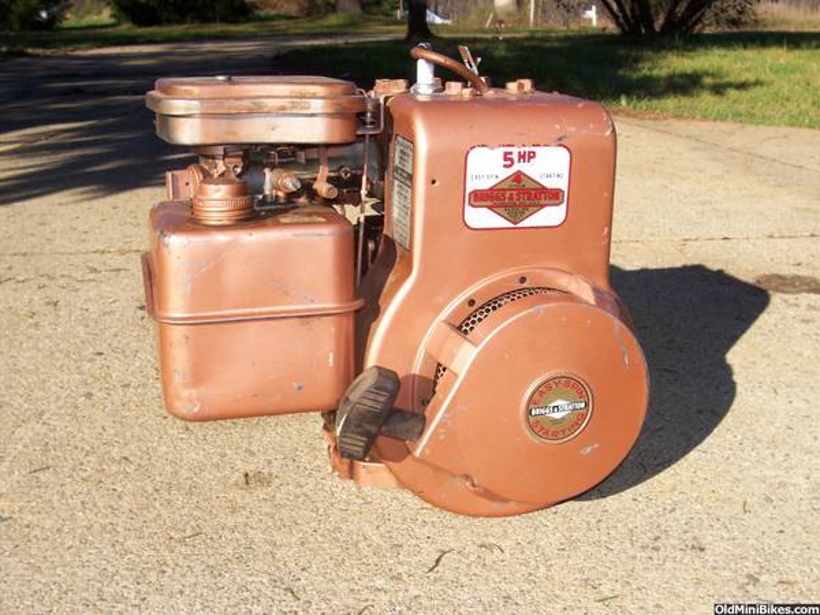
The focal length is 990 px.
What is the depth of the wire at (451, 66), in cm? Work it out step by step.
Endpoints: (411, 48), (489, 89)
Real size ≈ 6.1 cm
Size in the image = √((489 − 411)² + (89 − 48)²) = 88 px
Distance from the camera = focal length × real size / size in the image = 990 × 6.1 / 88 = 68.6 cm
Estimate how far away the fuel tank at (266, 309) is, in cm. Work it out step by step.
Endpoints: (185, 201), (185, 419)
Real size ≈ 15.5 cm
Size in the image = 419 − 201 = 218 px
Distance from the camera = focal length × real size / size in the image = 990 × 15.5 / 218 = 70.4 cm
